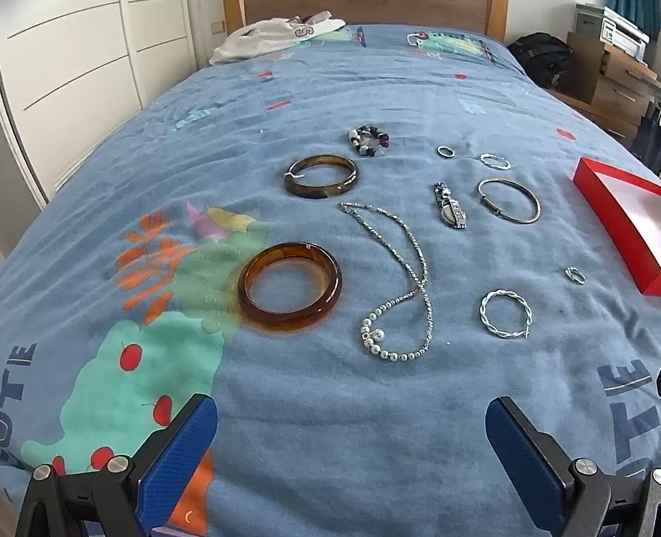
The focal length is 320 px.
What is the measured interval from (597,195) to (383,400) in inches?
13.68

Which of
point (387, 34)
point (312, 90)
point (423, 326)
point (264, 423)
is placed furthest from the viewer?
point (387, 34)

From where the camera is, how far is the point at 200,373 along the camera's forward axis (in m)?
0.186

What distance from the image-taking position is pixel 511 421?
0.261 feet

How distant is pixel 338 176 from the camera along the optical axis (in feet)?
1.047

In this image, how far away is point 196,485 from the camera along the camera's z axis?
13.8cm

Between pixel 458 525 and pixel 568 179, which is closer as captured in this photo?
pixel 458 525

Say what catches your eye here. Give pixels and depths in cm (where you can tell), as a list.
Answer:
- thick amber resin bangle (289,289)
- dark tortoiseshell bangle (322,176)
- long silver bead necklace (422,285)
- twisted silver wire bracelet (506,313)
- small silver wristwatch (450,205): 27.7 cm
- tiny dark ring (445,152)

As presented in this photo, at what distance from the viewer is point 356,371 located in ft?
0.591

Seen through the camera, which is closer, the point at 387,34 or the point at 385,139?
the point at 385,139

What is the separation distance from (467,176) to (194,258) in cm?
28.6

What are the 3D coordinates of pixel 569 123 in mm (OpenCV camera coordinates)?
(548, -366, 529)

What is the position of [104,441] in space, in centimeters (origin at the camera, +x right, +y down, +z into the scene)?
(-16.3, 11.4, 15.5)

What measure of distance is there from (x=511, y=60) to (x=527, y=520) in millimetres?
1640

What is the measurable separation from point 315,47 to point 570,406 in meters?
1.392

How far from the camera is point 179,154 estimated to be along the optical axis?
1.322ft

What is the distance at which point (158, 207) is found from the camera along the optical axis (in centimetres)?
31.5

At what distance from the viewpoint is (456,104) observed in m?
0.507
